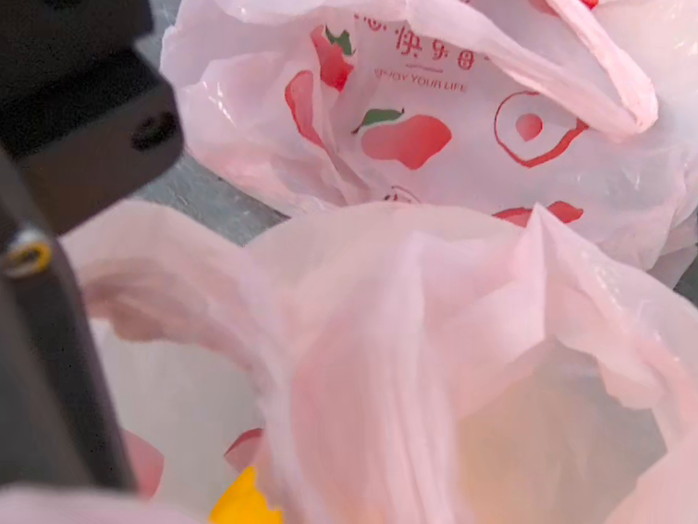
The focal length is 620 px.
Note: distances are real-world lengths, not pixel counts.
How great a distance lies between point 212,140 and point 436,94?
0.498 feet

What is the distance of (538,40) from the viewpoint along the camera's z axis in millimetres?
397

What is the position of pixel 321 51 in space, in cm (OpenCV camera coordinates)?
(-1.0, -11.8, 40.4)

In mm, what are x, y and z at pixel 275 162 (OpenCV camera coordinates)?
(-35, -50, 369)

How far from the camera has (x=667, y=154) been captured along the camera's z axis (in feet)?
1.12

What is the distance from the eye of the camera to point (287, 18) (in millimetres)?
361

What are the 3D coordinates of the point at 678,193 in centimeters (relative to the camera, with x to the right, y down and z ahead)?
(18.8, -3.8, 32.4)

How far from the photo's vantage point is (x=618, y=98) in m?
0.36

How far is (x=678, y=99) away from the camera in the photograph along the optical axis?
14.25 inches

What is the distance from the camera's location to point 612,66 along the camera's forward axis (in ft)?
1.20

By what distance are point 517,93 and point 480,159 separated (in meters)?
0.06

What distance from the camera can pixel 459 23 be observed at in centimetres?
34.5

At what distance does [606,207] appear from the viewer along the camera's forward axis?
33.5cm

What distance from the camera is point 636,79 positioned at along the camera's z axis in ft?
1.18
